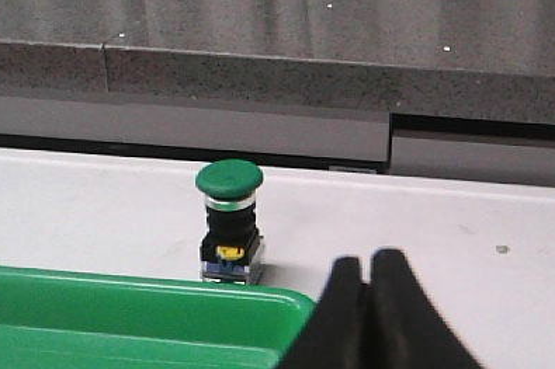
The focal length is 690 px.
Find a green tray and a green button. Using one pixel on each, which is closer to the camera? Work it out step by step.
Green tray: pixel (49, 368), depth: about 35.9 cm
Green button: pixel (231, 178), depth: about 39.6 cm
Depths: 35.9 < 39.6
Closer: green tray
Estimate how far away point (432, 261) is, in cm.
45.6
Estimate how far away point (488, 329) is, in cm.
40.0
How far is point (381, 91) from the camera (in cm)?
52.6
